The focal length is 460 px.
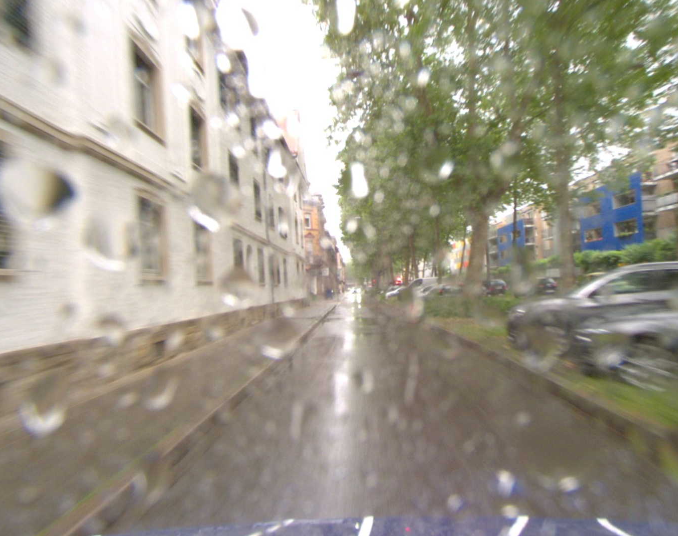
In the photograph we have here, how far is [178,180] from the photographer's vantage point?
437 inches

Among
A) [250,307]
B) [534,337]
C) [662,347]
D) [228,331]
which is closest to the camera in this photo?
[662,347]

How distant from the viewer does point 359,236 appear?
5159 centimetres

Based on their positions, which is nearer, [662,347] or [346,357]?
[662,347]

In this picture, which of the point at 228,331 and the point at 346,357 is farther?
the point at 228,331

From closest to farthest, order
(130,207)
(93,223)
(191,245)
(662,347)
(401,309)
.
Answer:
(662,347) < (93,223) < (130,207) < (191,245) < (401,309)

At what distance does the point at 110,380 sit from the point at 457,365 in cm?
586

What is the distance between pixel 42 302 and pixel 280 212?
20885 millimetres

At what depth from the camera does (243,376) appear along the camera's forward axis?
27.5ft

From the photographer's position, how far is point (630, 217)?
43093mm

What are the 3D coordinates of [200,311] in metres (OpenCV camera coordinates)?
(-3.54, 1.16, 12.04)

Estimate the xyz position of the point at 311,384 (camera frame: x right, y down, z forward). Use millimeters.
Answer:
(-458, 2027, 7878)

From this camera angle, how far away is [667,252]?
102 feet

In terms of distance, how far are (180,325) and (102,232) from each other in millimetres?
3418

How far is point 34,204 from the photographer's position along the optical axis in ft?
21.0

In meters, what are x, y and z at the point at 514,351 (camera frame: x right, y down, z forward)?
(3.43, 1.63, 8.60)

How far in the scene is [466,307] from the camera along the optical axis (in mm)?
18380

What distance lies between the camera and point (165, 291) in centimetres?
991

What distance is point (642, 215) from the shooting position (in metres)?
39.8

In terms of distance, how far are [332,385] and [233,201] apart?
10.4 meters

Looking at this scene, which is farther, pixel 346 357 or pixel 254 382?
pixel 346 357

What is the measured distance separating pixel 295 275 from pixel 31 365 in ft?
78.6

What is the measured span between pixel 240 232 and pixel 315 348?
6.13 meters
